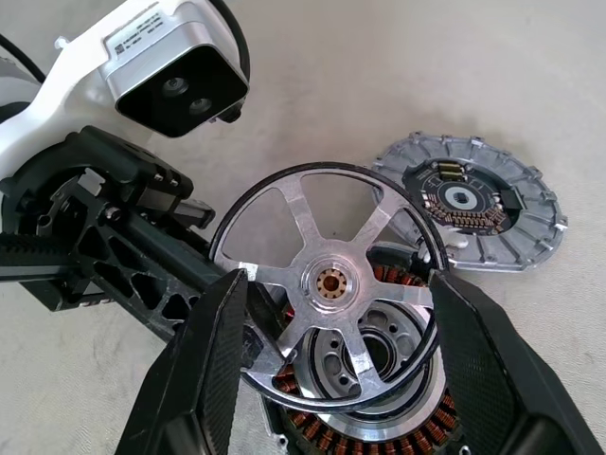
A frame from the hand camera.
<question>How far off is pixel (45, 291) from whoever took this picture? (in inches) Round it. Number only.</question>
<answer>5</answer>
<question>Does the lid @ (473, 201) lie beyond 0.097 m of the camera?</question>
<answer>yes</answer>
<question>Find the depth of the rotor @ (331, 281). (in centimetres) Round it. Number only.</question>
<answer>12</answer>
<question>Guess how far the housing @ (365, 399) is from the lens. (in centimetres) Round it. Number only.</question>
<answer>12</answer>
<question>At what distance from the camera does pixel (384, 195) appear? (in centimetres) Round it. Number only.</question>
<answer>12</answer>
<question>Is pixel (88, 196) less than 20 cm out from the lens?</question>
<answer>yes</answer>
